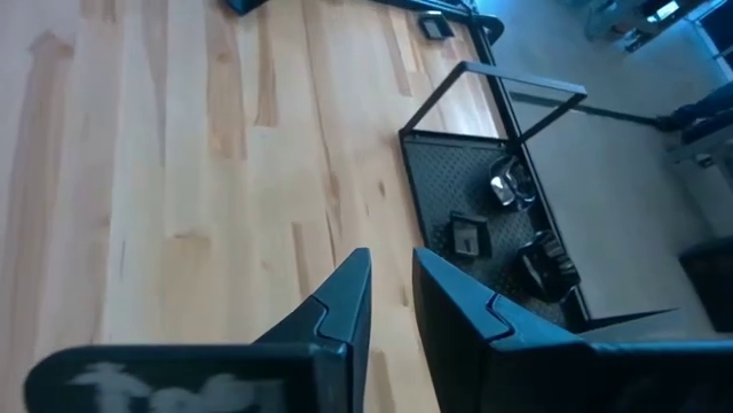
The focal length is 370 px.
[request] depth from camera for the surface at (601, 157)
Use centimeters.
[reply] 237.0 cm
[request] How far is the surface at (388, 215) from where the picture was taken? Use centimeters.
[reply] 48.9 cm
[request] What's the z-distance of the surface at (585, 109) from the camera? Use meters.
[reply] 2.538 m
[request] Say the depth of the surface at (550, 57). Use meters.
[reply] 2.623 m
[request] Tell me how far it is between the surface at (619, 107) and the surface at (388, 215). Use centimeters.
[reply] 300.3 cm
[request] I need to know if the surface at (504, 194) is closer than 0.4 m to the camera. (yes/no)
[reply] no
